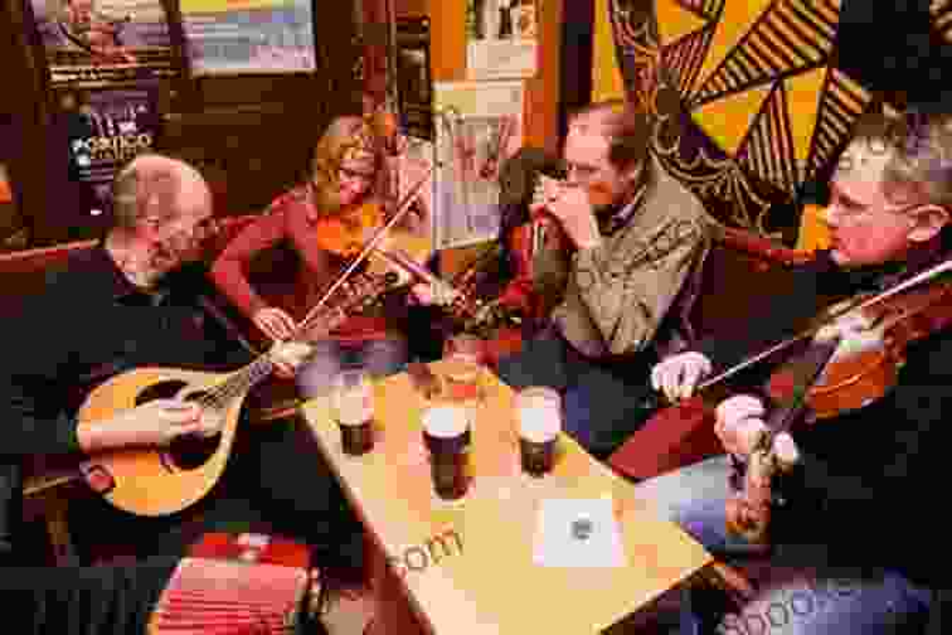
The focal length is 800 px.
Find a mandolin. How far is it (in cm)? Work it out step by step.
Pixel: (190, 452)
Edges: (94, 489), (391, 274)
Size in the image = √((391 - 94)² + (489 - 274)²) = 367 px
Real size ≈ 75.1 cm
Distance from the camera = focal length · real size / size in the image = 800 · 75.1 / 367 = 163.7 cm
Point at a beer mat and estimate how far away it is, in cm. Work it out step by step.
Pixel: (577, 535)
Edges: (536, 529), (621, 539)
Size in the image = √((621 - 536)² + (539 - 529)²) = 86 px
Real size ≈ 13.7 cm
Distance from the camera = focal length · real size / size in the image = 800 · 13.7 / 86 = 127.4 cm
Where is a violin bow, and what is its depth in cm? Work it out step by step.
Pixel: (366, 250)
Edges: (295, 333), (435, 165)
Size in the image = √((435 - 295)² + (333 - 165)²) = 219 px
Real size ≈ 54.1 cm
Distance from the camera = focal length · real size / size in the image = 800 · 54.1 / 219 = 197.6 cm
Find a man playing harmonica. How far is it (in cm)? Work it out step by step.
Pixel: (612, 275)
Edges: (590, 451), (632, 111)
Size in the image = √((632 - 590)² + (451 - 111)²) = 343 px
Real size ≈ 77.0 cm
Distance from the camera = focal length · real size / size in the image = 800 · 77.0 / 343 = 179.6 cm
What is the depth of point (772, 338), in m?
1.609
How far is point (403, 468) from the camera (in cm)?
143.7
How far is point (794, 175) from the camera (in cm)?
184.5
